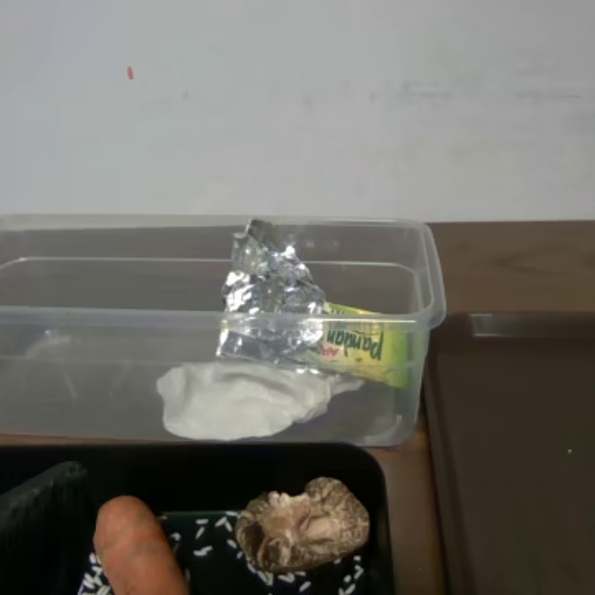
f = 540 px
Ignoring left-right and up-down, how far ahead of the fingers along the tool axis is the black tray at x=199, y=480, in centimeters? Answer: 13.8 centimetres
need to line up on the carrot, how much each way
I need it in centimeters. Answer: left: 9.6 centimetres; down: 13.1 centimetres
How much does the wrist need to advance for the fingertips to be even with the carrot, in centimeters? Answer: 9.3 centimetres
The black tray at x=199, y=480 — left of the gripper or not? Reply YES or NO. Answer: YES
